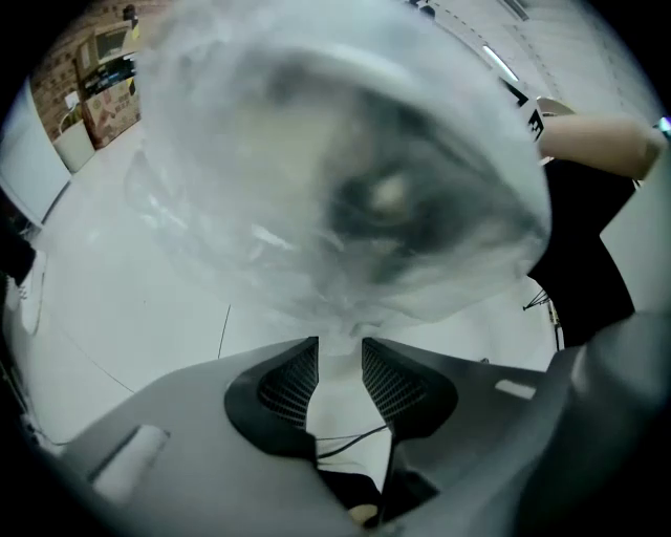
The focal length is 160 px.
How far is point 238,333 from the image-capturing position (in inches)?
8.99

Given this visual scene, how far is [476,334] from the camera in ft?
1.422

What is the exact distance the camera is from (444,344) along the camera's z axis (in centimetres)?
36.7
